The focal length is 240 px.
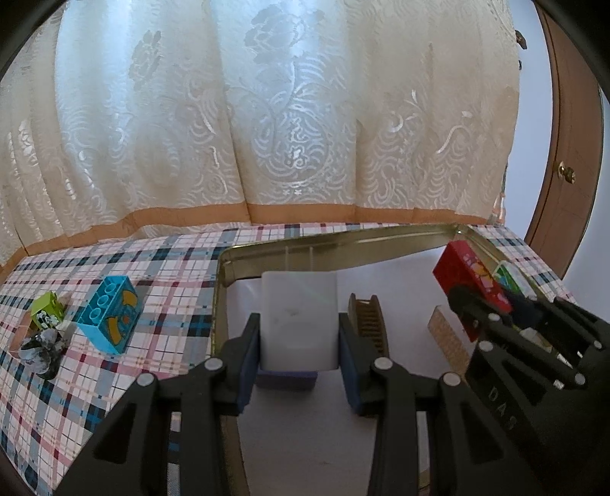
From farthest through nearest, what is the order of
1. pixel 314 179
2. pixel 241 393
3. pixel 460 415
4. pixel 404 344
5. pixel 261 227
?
pixel 261 227 > pixel 314 179 > pixel 404 344 > pixel 241 393 > pixel 460 415

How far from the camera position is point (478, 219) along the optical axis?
1.116ft

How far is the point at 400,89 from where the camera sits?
0.690 ft

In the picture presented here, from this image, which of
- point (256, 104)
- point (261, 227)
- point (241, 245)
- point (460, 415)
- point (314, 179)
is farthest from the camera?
point (261, 227)

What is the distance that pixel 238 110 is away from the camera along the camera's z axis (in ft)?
0.735

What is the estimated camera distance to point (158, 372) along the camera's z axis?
0.469 feet

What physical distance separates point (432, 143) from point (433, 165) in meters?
0.034

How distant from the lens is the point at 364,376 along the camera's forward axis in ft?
0.237

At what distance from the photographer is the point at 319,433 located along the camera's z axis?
11.2 cm

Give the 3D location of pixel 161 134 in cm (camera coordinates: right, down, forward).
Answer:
(-17.2, -15.9, 22.4)

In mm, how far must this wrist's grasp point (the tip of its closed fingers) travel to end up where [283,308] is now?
31

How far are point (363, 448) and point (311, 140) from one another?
0.960 feet

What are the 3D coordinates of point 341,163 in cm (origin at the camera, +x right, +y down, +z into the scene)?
(5.3, -12.2, 26.9)

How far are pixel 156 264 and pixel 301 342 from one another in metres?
0.232

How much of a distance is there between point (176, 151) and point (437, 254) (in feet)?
1.136

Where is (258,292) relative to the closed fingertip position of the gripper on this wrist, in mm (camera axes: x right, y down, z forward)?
(-35, -8, 70)

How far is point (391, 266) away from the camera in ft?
0.769

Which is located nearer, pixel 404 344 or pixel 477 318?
pixel 477 318

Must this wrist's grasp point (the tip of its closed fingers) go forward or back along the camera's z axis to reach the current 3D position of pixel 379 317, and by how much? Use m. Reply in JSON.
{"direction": "forward", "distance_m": 0.037}

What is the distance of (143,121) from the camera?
214 millimetres

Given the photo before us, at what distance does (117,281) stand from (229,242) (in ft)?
0.487

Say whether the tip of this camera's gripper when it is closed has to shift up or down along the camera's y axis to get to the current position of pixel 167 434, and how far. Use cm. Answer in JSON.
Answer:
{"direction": "down", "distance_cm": 2.4}

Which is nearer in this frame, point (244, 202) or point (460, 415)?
point (460, 415)

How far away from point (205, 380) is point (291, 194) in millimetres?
264

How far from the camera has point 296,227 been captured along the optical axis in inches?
12.37

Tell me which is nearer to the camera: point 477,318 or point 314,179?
point 477,318

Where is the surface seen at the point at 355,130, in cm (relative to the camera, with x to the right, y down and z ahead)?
(7.0, -15.9, 24.7)
